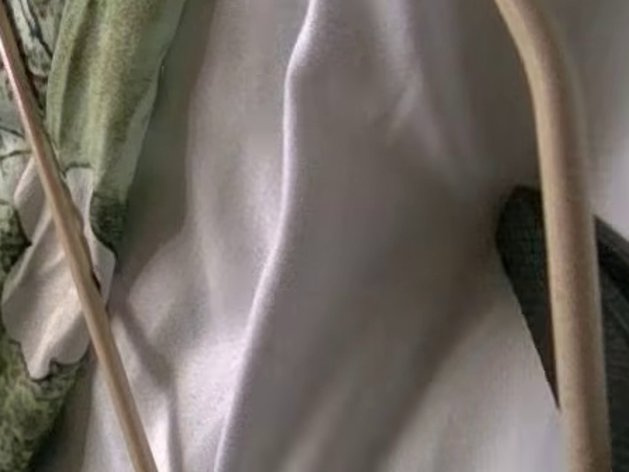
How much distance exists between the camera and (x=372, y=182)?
117 mm

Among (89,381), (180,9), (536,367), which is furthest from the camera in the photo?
(89,381)

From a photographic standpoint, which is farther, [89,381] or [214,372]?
[89,381]

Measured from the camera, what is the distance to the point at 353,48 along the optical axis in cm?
11.7

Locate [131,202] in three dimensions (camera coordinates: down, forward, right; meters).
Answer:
(-0.006, 0.160, -0.033)

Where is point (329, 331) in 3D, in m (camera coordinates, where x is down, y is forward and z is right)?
(0.013, 0.124, 0.001)

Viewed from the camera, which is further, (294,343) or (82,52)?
(82,52)

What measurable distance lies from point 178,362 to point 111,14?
60 mm

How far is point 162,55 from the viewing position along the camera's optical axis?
0.147 metres

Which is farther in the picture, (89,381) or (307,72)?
(89,381)

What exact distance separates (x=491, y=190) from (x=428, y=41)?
18 mm

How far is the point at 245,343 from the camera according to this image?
0.443ft

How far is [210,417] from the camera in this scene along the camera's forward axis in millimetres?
145

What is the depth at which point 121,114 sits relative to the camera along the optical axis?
154mm

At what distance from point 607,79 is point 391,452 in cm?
5.1

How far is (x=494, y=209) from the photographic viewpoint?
0.110 metres

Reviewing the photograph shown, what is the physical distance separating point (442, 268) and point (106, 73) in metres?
0.072

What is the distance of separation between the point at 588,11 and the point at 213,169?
0.199 ft

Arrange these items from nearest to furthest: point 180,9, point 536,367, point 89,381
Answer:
point 536,367, point 180,9, point 89,381

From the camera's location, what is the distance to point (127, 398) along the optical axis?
0.532 ft

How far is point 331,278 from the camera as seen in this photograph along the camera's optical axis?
123mm

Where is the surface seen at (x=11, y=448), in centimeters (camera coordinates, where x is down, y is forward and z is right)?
(4.8, 19.3, -6.7)

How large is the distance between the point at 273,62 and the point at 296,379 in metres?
0.044
